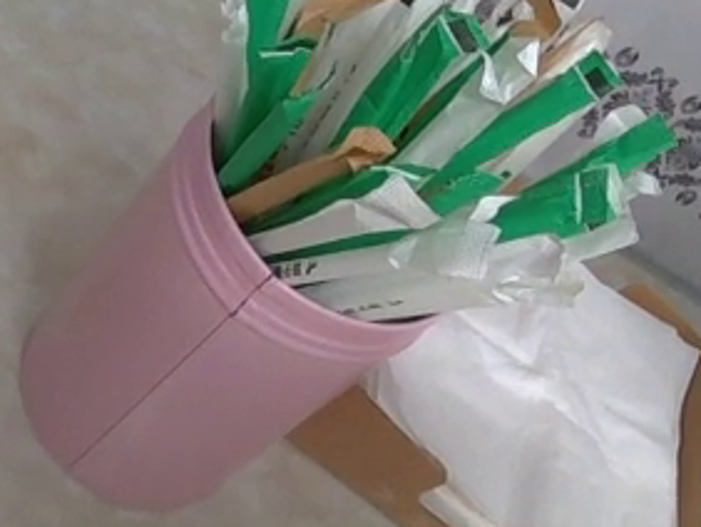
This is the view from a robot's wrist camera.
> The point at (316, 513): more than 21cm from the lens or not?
yes
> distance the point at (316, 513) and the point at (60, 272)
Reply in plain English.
About 15.8cm apart.
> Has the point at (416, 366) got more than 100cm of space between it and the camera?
no
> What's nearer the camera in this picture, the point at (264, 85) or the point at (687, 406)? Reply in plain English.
The point at (264, 85) is the nearer one.
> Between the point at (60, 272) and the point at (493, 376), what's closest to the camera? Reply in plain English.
The point at (60, 272) is in front.
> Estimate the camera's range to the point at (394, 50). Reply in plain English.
Estimated at 26.1cm.
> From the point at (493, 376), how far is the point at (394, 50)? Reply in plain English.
approx 26.0cm
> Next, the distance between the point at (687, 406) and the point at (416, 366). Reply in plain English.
They're about 21.4cm apart.
